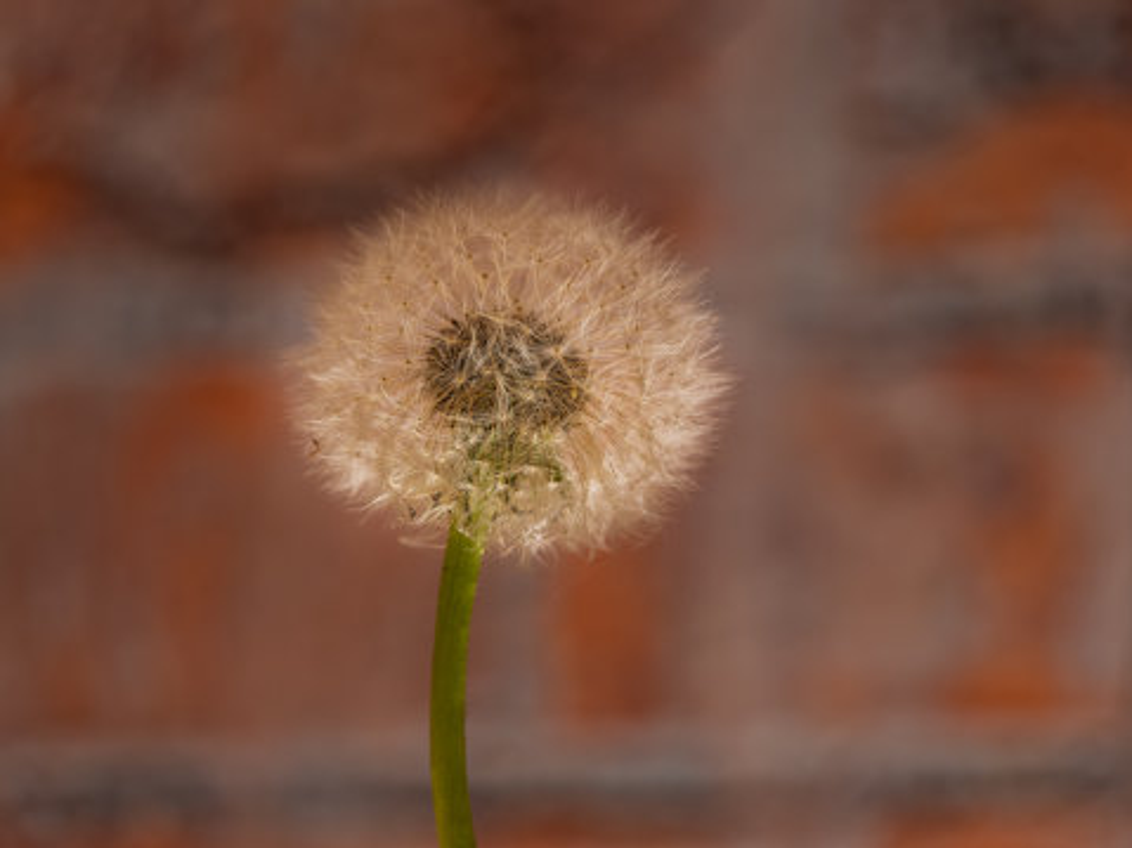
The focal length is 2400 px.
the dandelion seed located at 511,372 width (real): 4.4 cm
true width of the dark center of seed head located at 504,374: 1.6 cm
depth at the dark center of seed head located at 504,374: 23.6 cm
